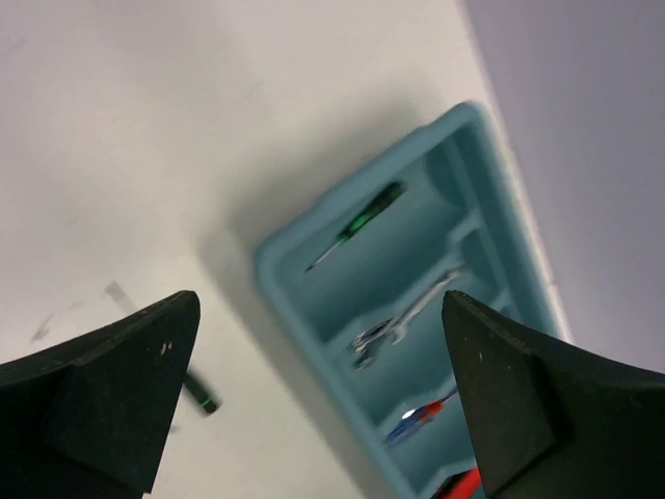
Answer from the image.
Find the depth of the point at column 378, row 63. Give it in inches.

I'd estimate 18 in.

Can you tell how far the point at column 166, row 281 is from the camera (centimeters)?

Maybe 35 cm.

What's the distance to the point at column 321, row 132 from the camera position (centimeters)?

Roughly 42 cm.

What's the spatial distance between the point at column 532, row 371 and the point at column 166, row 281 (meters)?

About 0.33 m.

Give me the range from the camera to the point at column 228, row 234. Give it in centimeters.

Depth: 38 cm.

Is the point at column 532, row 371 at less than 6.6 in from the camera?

Yes.

